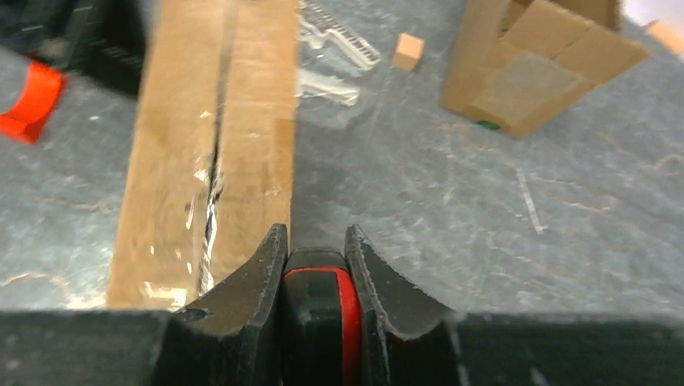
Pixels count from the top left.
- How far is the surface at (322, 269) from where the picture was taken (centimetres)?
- 10.4 cm
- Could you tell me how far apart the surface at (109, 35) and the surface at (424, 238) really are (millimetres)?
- 299 mm
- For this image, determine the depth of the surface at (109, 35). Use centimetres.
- 24.0 cm
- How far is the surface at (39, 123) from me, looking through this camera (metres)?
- 0.354 m
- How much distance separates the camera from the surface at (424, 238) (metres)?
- 0.408 m
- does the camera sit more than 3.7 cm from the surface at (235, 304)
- Yes
